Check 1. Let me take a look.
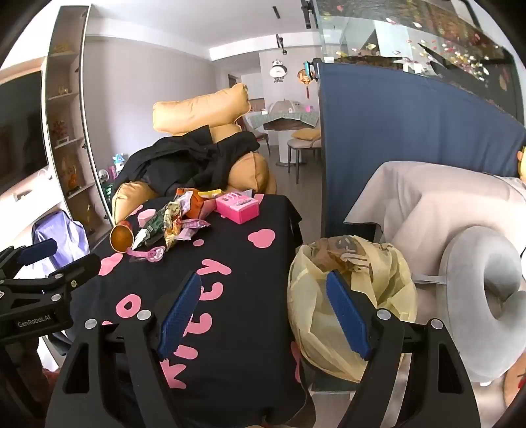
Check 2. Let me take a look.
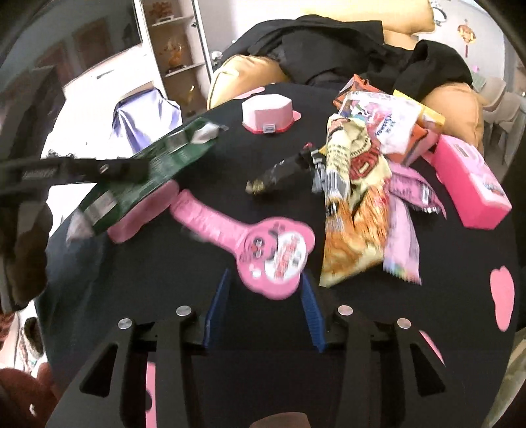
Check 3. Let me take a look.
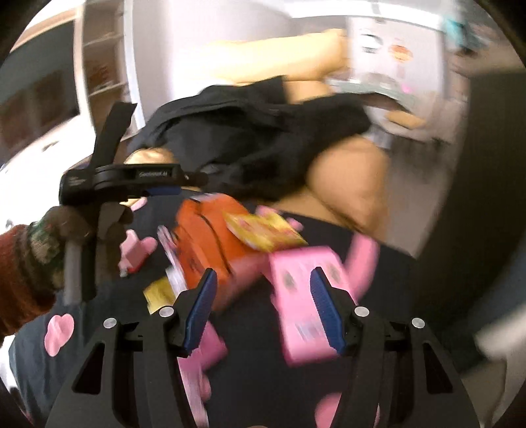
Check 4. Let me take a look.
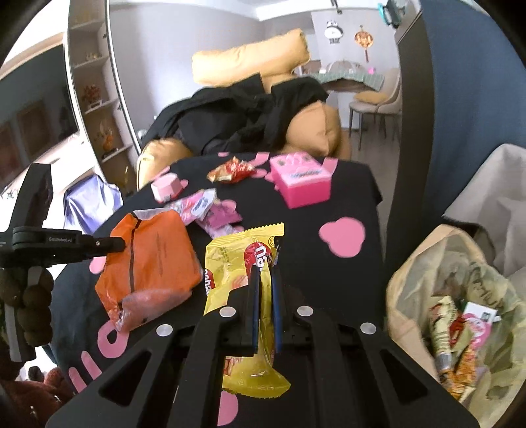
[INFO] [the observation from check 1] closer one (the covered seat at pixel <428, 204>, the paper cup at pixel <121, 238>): the covered seat
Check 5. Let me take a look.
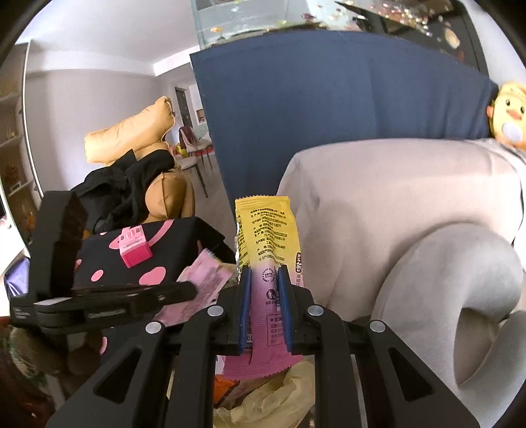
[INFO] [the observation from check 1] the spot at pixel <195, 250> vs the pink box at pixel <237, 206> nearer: the spot at pixel <195, 250>
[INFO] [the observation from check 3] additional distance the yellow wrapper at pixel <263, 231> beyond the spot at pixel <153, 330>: 17.6 cm
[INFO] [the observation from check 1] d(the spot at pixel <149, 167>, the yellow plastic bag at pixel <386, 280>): 91.1 cm
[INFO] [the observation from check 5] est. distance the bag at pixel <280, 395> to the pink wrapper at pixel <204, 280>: 14.1 cm
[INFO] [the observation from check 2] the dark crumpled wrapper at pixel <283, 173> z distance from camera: 15.8 cm
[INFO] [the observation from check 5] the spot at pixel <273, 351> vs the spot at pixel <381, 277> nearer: the spot at pixel <273, 351>
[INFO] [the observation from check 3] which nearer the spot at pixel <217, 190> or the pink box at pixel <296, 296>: the pink box at pixel <296, 296>
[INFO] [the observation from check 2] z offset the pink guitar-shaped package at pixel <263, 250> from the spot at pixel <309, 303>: 3.0 cm
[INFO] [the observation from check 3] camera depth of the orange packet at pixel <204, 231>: 23.3 cm
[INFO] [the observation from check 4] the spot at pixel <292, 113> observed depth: 51.1 cm
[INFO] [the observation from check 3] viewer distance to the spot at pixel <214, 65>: 71.5 cm
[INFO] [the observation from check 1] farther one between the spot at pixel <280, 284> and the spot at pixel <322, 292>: the spot at pixel <280, 284>
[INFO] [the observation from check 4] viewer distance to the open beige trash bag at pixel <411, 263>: 16.8 cm
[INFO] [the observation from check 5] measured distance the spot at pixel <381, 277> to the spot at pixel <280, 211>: 14.5 cm
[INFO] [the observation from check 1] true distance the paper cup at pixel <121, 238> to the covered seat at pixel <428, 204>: 68.0 cm
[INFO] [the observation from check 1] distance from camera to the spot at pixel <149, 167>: 76.1 cm
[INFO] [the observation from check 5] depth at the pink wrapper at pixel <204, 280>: 19.6 cm
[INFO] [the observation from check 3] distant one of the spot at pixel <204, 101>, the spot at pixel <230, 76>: the spot at pixel <230, 76>
